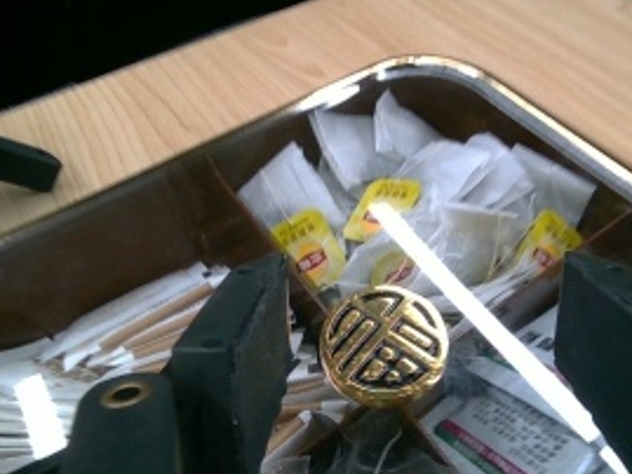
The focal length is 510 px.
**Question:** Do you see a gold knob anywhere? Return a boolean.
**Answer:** true

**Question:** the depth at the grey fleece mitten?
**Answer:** I can't answer that: there isn't a grey fleece mitten in the photo.

